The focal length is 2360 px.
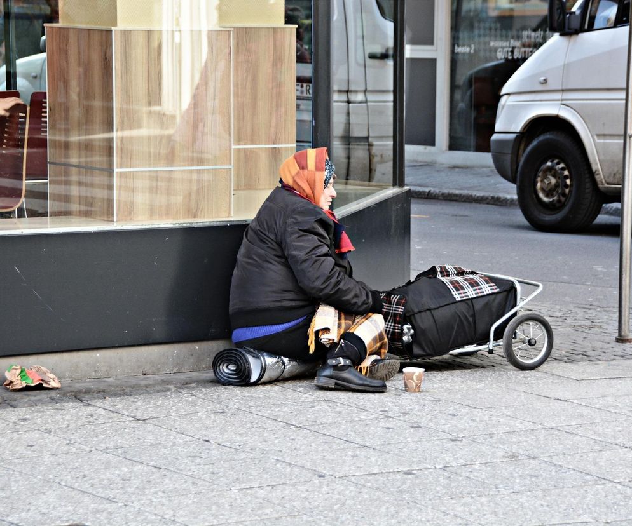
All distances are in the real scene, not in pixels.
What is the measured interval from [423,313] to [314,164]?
100 centimetres

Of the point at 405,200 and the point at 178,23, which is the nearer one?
the point at 178,23

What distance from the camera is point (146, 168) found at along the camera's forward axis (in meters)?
12.0

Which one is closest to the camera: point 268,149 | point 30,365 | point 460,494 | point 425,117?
point 460,494

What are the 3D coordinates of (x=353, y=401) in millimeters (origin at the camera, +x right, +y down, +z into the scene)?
(167, 621, 10617)

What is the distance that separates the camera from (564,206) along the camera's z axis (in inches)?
915

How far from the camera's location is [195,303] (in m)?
11.7

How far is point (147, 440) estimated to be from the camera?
932cm

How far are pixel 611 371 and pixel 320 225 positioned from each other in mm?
2025

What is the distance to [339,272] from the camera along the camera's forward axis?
436 inches

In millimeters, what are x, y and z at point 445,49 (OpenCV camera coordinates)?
(1952, -3228, 35656)

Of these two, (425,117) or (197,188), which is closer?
(197,188)

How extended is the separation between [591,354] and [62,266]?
11.4ft

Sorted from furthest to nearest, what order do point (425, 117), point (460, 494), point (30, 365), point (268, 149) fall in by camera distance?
1. point (425, 117)
2. point (268, 149)
3. point (30, 365)
4. point (460, 494)

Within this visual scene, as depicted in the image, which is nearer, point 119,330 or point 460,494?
point 460,494

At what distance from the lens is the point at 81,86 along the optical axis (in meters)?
12.0

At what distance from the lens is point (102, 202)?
38.7ft

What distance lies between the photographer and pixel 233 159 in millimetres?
12484

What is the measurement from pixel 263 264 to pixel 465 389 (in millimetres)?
1122

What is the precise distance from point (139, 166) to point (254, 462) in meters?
3.45

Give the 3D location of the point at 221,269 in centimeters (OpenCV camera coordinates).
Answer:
(-47, 3, 1181)

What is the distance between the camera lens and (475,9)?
1379 inches

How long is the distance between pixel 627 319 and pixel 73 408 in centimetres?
447
